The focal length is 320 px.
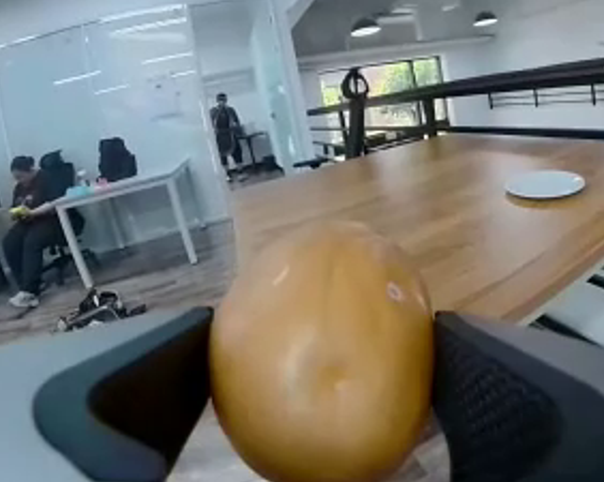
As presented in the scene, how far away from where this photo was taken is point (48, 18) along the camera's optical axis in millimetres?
2332

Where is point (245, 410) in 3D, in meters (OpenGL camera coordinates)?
(-0.014, -0.043, -0.081)

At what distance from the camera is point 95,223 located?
10.743ft

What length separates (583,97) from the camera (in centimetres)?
419.5

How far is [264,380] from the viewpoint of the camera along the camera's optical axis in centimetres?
7.9

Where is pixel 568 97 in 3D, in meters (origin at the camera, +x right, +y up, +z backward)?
(4.979, 2.394, -4.460)

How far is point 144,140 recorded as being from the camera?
123.49 inches

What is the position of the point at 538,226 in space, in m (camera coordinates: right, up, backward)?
(0.365, 0.007, -0.435)

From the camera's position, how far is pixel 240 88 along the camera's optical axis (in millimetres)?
3974

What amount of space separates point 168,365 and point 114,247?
3.94 metres

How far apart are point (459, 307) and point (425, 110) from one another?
1524 mm

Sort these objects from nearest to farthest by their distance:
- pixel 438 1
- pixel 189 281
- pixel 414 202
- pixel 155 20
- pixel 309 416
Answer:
1. pixel 309 416
2. pixel 414 202
3. pixel 189 281
4. pixel 155 20
5. pixel 438 1

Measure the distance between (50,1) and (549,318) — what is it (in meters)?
4.62

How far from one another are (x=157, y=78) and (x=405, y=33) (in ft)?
14.86

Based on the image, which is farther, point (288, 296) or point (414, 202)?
point (414, 202)

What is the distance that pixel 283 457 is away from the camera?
78mm

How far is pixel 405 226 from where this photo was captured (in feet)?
1.88

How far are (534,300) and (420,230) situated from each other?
240mm

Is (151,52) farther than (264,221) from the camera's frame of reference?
Yes

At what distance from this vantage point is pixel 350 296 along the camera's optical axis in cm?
8.0

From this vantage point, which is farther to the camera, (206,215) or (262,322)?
(206,215)

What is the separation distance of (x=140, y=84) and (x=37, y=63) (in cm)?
117.0

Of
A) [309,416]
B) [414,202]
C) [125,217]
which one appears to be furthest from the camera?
[125,217]
